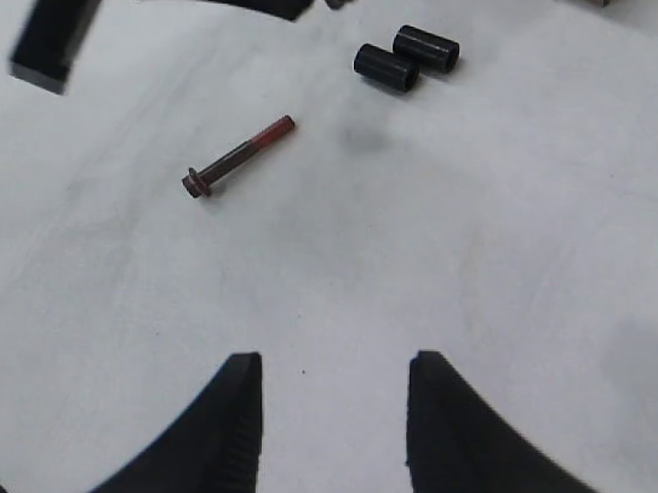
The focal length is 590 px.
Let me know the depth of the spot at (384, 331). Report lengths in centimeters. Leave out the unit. 29.9
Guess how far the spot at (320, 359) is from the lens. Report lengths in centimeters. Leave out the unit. 30.5
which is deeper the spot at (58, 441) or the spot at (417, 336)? spot at (58, 441)
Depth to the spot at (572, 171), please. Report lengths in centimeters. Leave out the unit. 29.1
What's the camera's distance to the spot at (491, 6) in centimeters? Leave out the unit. 32.8
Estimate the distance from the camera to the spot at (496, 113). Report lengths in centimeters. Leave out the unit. 31.1
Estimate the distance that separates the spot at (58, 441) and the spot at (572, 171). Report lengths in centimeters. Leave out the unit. 30.8
